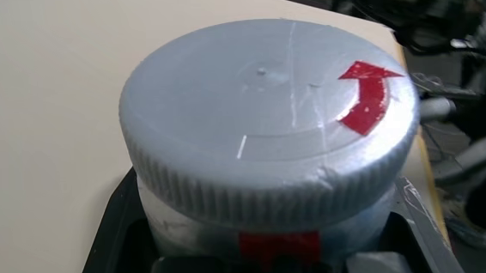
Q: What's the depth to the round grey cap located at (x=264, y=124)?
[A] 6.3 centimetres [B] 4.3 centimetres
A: A
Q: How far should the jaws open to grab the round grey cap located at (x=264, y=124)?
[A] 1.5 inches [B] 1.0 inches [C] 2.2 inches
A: C
